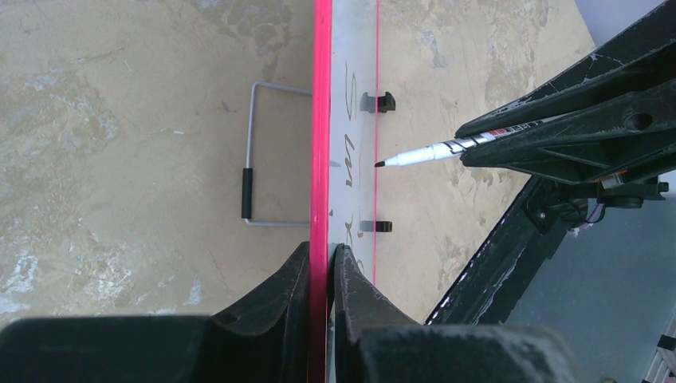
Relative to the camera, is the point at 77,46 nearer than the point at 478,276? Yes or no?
yes
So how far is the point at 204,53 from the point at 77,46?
roughly 4.2 in
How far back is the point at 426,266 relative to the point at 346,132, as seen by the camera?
roughly 12.3 in
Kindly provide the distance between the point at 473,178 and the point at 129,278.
roughly 17.6 in
